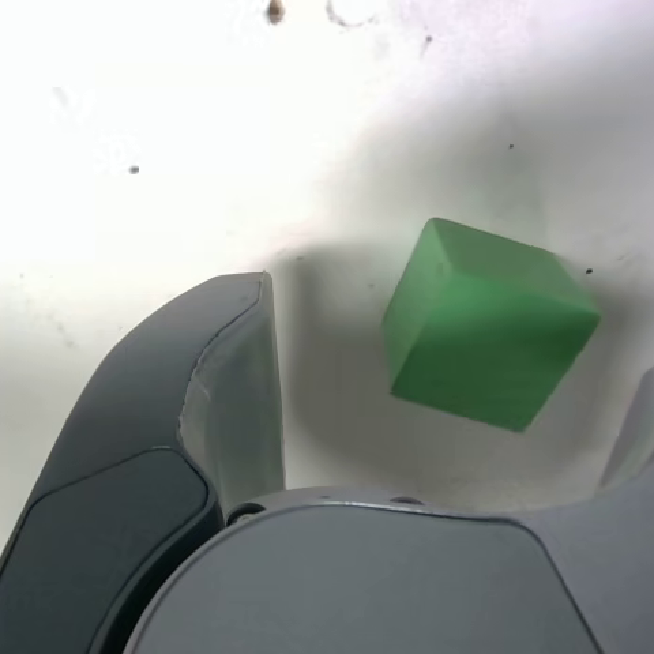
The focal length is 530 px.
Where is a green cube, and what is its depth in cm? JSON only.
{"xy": [488, 323], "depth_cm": 13.0}
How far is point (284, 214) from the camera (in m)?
0.17
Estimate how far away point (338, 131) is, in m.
0.15
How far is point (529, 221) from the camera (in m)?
0.16
